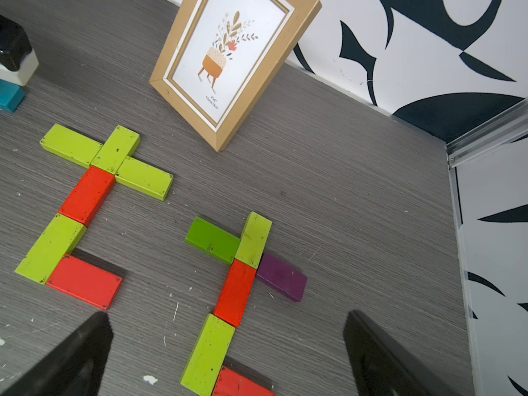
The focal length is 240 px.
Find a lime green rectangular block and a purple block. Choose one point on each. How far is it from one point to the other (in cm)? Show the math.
Lime green rectangular block: at (72, 146), depth ≈ 28.7 cm
Purple block: at (277, 274), depth ≈ 28.1 cm
Offset in the image plane ≈ 27.8 cm
Depth offset = 28.7 − 28.1 = 0.6 cm
Straight-line distance = √(offset in the image plane² + depth offset²) = √(27.8² + 0.6²) = 27.8 cm
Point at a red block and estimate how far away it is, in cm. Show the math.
Position in the image: (82, 280)
Opposite edges: (55, 269), (114, 295)
Size in the image = √((114 − 55)² + (295 − 269)²) = 64 px
Physical size ≈ 6.1 cm
Distance from the camera = focal length × physical size ÷ size in the image = 240 × 6.1 ÷ 64 = 22.9 cm
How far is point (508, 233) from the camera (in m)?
0.373
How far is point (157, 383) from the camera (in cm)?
22.6
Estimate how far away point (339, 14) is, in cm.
40.7
